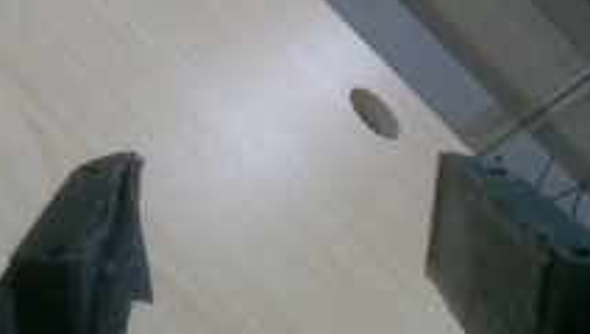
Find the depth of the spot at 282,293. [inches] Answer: 11.6in.
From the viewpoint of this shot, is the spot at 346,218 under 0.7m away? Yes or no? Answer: Yes.
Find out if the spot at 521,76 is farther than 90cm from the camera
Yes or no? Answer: Yes.
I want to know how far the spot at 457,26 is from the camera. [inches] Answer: 65.0in.
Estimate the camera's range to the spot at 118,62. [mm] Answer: 315mm.
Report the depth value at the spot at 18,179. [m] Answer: 0.235m.
